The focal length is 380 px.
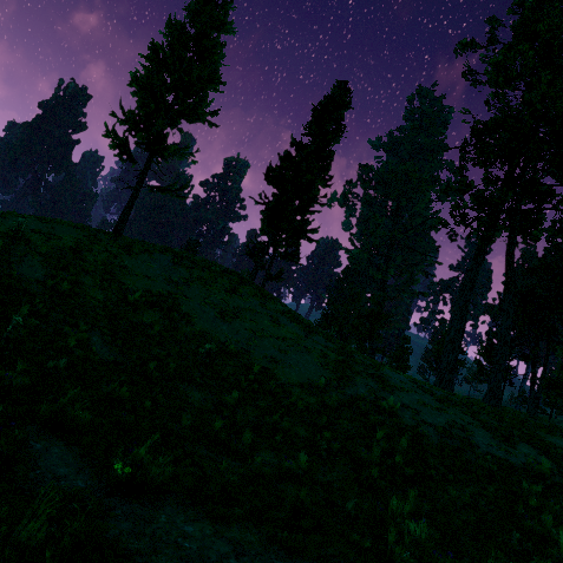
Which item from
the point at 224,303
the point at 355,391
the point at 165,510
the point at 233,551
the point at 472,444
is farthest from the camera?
the point at 224,303

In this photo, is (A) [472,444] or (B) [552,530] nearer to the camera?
(B) [552,530]

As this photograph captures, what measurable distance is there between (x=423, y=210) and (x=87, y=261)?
64.0 meters

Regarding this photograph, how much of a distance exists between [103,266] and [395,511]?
498 inches

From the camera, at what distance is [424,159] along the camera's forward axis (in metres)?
71.5

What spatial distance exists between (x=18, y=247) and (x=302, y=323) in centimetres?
1320

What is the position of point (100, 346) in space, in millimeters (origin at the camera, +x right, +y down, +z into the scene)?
(-4988, 1759, 10584)

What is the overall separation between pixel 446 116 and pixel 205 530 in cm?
8242

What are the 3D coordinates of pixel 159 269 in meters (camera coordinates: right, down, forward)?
(-5.25, -0.56, 16.29)

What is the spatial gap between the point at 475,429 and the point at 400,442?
217 inches

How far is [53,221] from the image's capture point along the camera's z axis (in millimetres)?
16199

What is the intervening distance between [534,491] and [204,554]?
29.0 feet

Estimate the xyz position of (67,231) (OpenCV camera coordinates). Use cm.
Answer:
(-888, -210, 1551)

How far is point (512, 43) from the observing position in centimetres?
3094

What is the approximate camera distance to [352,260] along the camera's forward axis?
2398 inches

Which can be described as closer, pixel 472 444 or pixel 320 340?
pixel 472 444

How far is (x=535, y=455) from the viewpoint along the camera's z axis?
13.5 m

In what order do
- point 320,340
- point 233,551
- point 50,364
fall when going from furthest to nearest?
point 320,340
point 50,364
point 233,551

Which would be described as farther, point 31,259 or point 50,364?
point 31,259

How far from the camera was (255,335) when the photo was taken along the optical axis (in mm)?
15742

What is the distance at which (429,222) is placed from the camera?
70148 mm

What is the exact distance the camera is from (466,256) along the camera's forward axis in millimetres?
80045

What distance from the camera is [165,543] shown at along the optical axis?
3558 mm
